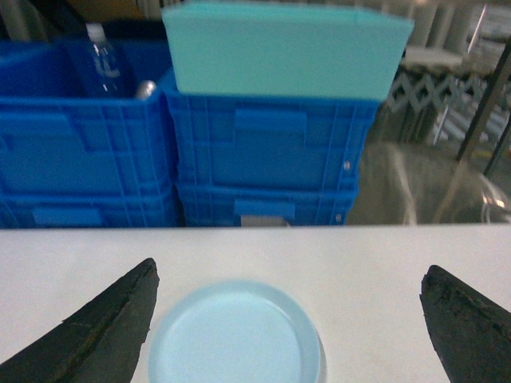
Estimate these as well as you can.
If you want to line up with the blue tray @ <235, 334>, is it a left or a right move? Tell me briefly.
Going by the photo, left.
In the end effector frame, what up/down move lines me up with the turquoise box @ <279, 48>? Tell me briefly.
Looks like 0.032 m up.
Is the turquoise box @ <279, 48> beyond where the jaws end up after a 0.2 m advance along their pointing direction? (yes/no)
yes
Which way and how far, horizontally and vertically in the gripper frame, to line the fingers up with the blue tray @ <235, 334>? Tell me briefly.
Move 0.041 m left and 0.256 m down.
